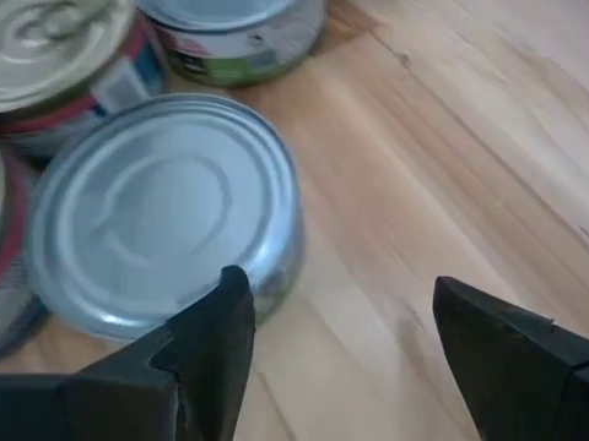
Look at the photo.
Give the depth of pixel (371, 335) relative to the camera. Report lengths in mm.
About 133 mm.
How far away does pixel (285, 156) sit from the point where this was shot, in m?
About 0.128 m.
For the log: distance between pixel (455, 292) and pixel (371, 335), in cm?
About 4.9 cm.
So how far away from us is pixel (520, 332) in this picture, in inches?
About 2.7 in.
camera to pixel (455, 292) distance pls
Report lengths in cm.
About 9.1 cm.
